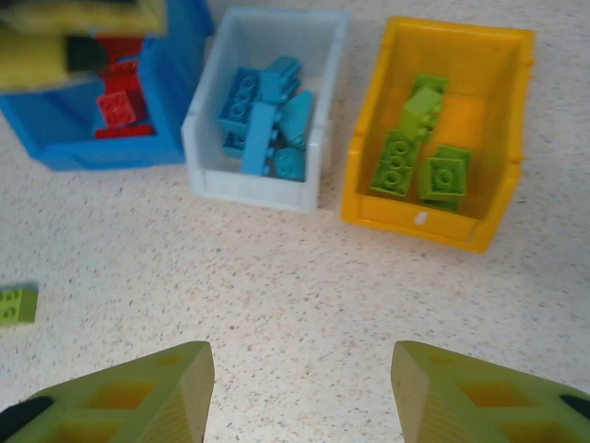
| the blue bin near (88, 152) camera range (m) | 0.34 |
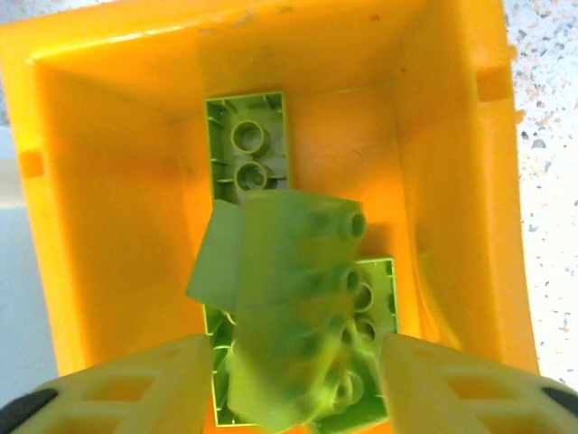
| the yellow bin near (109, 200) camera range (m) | 0.11 |
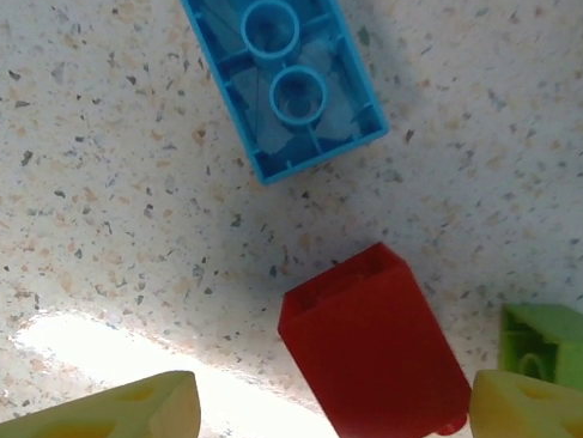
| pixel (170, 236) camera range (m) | 0.13 |
